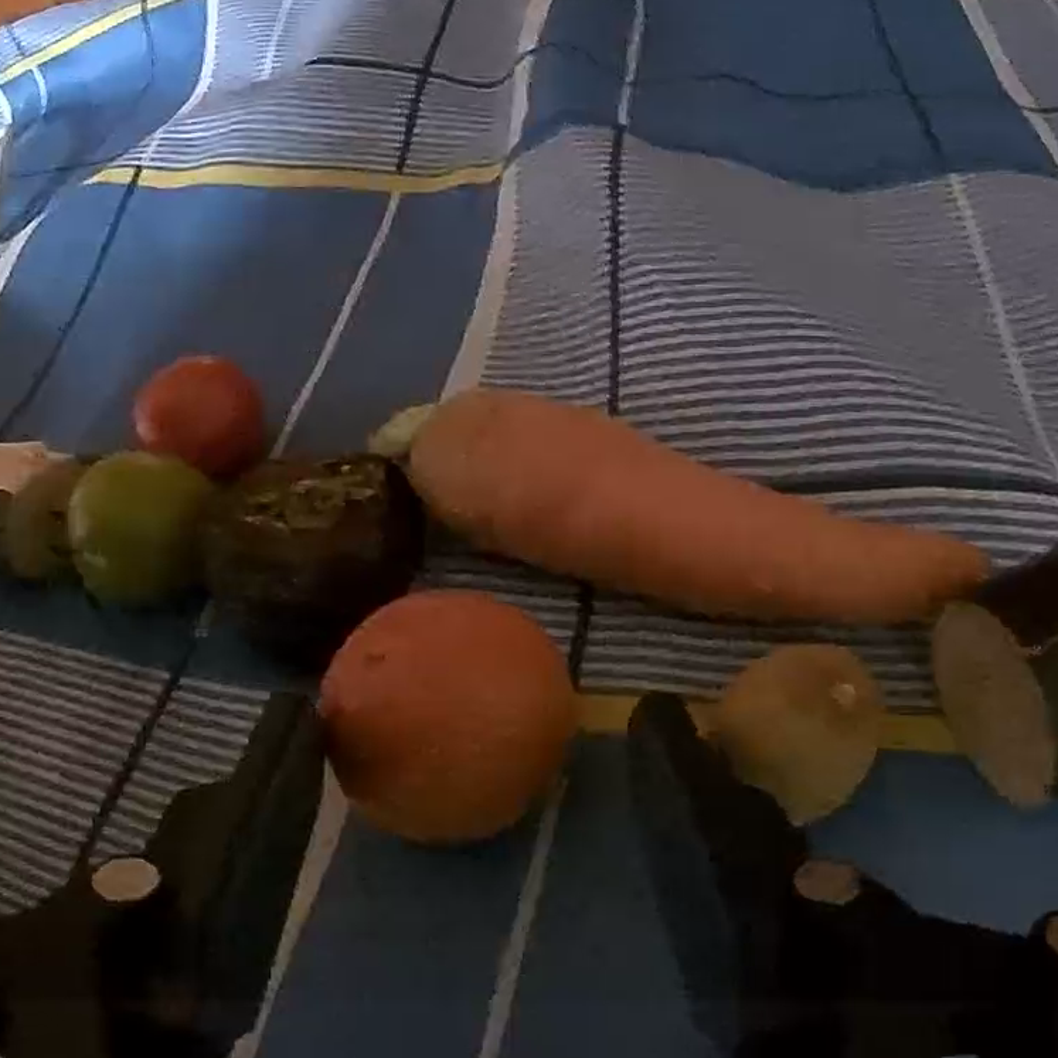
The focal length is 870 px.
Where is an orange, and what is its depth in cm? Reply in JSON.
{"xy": [449, 717], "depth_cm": 11.3}
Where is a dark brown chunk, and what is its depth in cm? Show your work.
Pixel: (323, 550)
Edge pixels: (232, 613), (399, 468)
Apparent size = √((399 − 232)² + (613 − 468)²) = 221 px
Physical size ≈ 4.1 cm
Depth = focal length × physical size / apparent size = 870 × 4.1 / 221 = 16.1 cm
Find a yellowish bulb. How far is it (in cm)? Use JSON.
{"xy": [803, 725], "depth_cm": 11.2}
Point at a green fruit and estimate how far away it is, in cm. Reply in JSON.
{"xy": [133, 526], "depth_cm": 16.1}
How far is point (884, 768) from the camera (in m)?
0.12
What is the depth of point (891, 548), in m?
0.13
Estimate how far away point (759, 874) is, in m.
0.08
